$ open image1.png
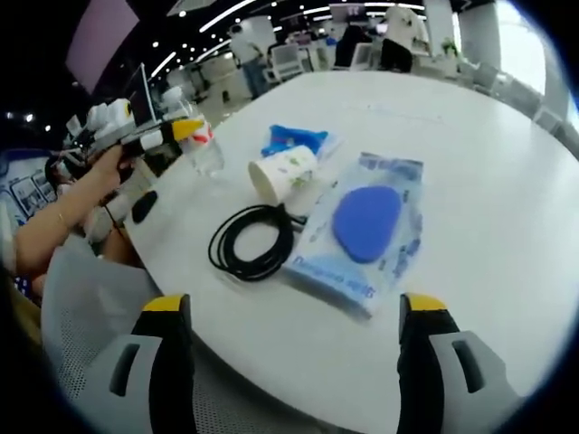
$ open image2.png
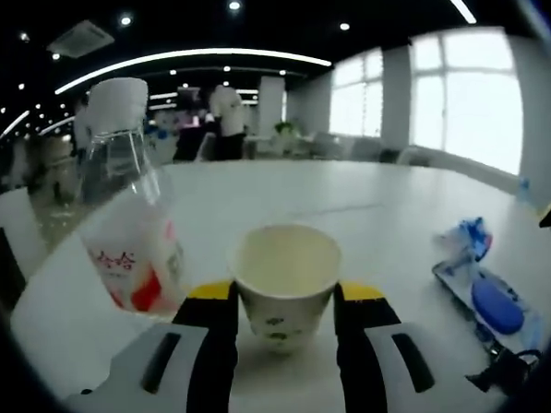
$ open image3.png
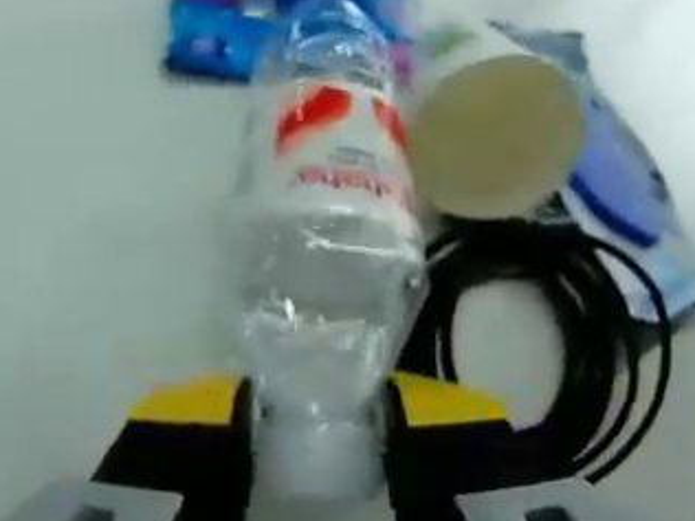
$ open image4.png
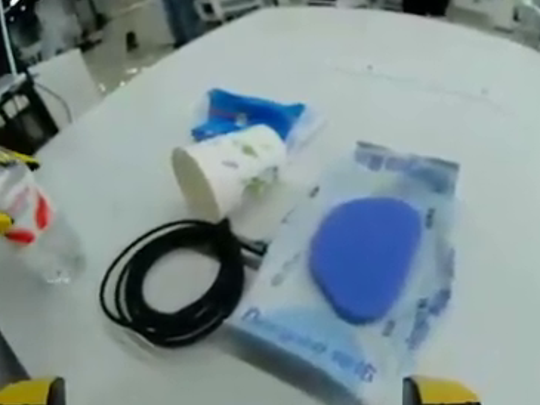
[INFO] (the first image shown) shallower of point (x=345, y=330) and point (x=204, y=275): Point (x=345, y=330).
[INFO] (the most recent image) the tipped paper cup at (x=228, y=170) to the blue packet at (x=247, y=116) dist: 143 millimeters.
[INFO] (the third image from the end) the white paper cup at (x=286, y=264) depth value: 139 millimeters.
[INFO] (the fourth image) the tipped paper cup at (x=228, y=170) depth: 234 millimeters.
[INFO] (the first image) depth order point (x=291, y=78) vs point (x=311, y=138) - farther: Point (x=291, y=78).
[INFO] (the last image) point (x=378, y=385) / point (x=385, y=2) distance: 2760 millimeters.
